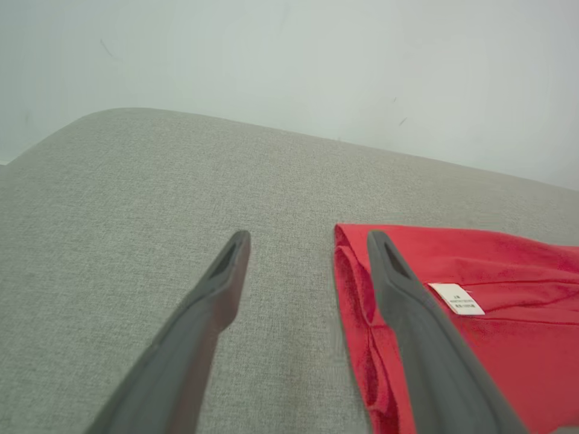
**From the camera, how far is pixel column 572, row 336?**
Roughly 0.194 m.

**ok so pixel column 409, row 58 and pixel column 395, row 276, which one is further away from the camera in this shot**
Pixel column 409, row 58.

**Is it pixel column 525, row 66 or pixel column 370, row 149 that's closer to the camera?**
Pixel column 370, row 149.

**quick q: pixel column 151, row 384 under 0.03 m from the cam? (Y/N)**
N.

**Give me the direct distance from pixel column 395, row 276 to pixel column 525, row 66.**
Roughly 0.660 m.

**In this picture, how far from the camera is pixel column 531, row 79?**
Roughly 0.517 m.

**Determine the distance from pixel column 151, row 384 to pixel column 409, row 58.**
Roughly 0.599 m.

